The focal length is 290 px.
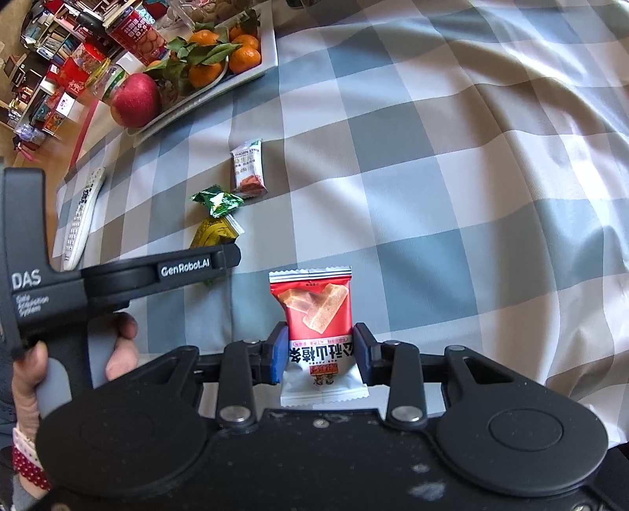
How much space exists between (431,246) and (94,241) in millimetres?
466

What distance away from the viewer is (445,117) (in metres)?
0.22

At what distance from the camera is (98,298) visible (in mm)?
104

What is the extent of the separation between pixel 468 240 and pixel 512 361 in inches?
3.63

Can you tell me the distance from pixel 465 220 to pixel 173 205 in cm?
29.6

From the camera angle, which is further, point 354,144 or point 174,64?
point 174,64

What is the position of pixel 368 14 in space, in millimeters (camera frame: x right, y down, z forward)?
(56, -301, 266)

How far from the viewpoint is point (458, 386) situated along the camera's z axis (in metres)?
0.07

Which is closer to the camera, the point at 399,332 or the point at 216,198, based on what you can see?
the point at 399,332

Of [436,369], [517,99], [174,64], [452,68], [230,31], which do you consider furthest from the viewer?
[230,31]

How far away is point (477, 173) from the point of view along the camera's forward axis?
0.20 m

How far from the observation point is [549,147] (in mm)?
177

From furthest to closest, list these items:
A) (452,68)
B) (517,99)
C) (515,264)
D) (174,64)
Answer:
(174,64)
(452,68)
(517,99)
(515,264)

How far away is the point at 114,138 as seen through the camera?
41.3 centimetres

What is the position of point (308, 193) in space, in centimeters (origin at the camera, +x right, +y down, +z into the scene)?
(-1.3, -5.4, 24.3)

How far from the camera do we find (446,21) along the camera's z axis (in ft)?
0.73

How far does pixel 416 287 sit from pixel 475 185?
92 millimetres

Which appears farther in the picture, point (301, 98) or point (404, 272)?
point (301, 98)

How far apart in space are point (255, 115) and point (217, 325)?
0.730 feet

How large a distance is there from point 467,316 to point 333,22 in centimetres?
37.4

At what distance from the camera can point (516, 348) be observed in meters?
0.16

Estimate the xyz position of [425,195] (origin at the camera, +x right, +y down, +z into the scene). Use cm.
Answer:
(7.8, -4.8, 21.1)

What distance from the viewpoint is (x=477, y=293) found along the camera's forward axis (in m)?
0.18
